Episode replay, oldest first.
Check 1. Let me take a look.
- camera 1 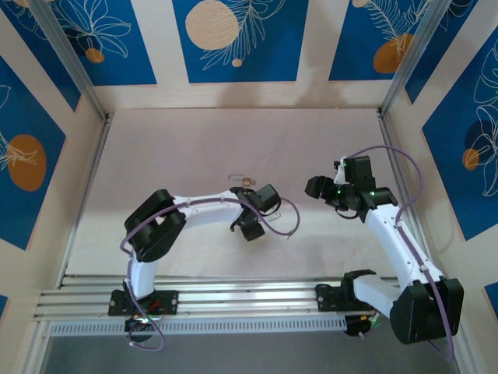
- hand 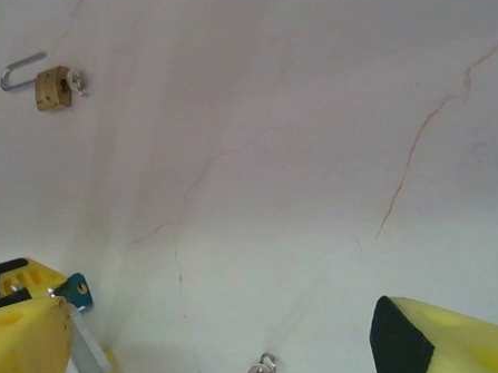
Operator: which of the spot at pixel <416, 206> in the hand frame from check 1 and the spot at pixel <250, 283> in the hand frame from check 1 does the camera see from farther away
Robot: Looks like the spot at pixel <250, 283> in the hand frame from check 1.
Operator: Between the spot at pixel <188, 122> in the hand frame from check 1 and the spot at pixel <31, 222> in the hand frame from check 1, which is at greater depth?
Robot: I'd go with the spot at pixel <31, 222> in the hand frame from check 1.
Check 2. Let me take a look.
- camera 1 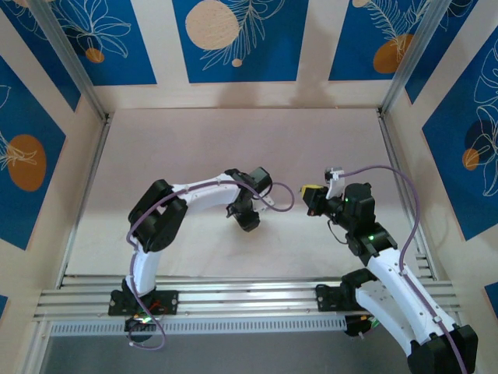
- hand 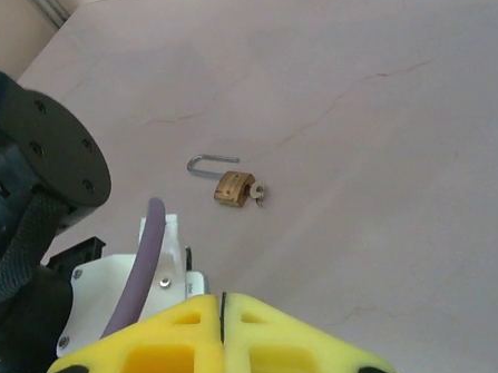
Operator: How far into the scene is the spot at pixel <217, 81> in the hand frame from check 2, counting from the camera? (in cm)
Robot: The spot at pixel <217, 81> in the hand frame from check 2 sits about 49 cm away.
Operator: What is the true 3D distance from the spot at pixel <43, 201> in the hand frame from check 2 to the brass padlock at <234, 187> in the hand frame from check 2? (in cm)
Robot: About 23 cm.
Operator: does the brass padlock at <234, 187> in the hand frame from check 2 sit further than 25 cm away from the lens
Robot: yes
